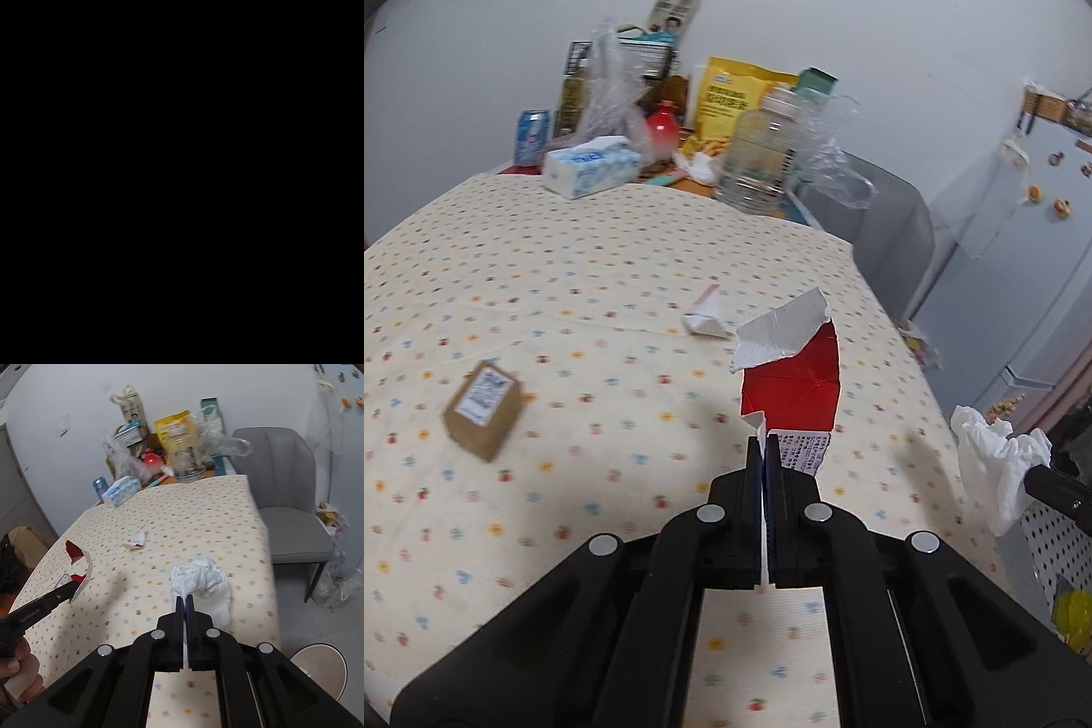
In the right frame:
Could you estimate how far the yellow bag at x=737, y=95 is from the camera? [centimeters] That's 59 centimeters.
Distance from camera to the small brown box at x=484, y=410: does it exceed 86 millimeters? Yes.
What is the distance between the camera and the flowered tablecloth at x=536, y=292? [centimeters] Close to 26 centimeters.
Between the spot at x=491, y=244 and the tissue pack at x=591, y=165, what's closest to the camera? The spot at x=491, y=244 is in front.
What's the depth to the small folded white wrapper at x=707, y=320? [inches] That's 11 inches.
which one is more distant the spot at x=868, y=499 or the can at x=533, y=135 The can at x=533, y=135 is more distant.
